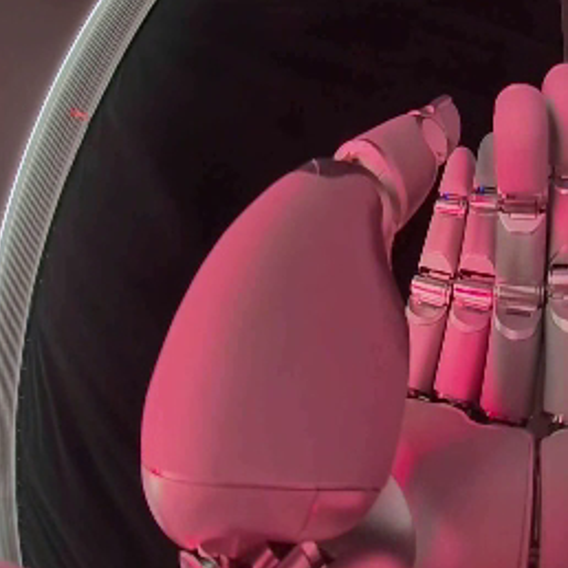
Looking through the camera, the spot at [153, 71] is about 99.3 centimeters away.
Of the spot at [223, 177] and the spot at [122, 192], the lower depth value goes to the spot at [223, 177].
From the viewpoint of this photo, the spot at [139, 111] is 98.5 centimeters away.
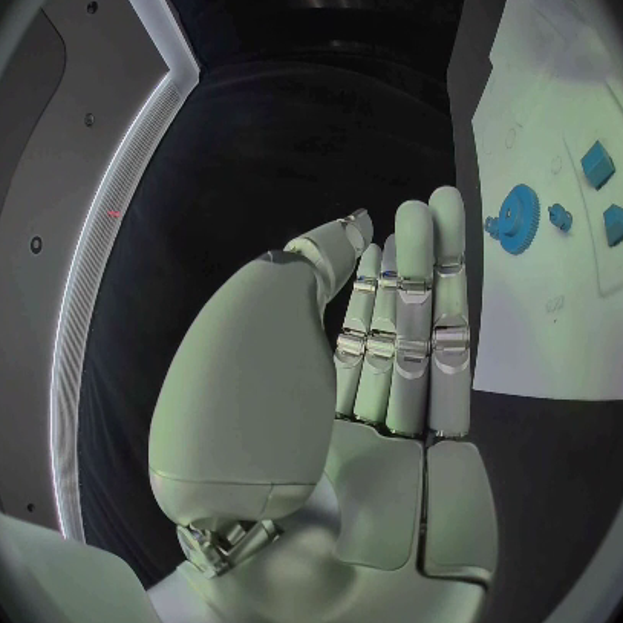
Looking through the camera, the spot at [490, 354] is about 20.2 centimeters away.
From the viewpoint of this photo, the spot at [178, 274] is 77.0 centimeters away.
